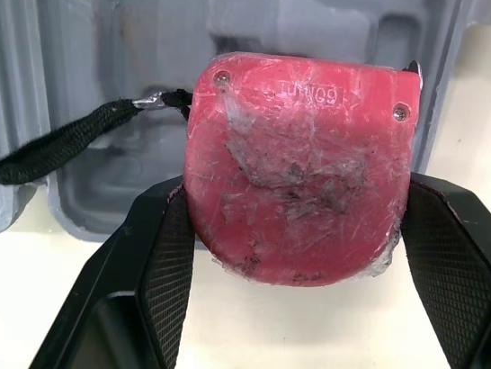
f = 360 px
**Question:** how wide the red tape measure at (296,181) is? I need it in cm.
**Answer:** Probably around 5.5 cm.

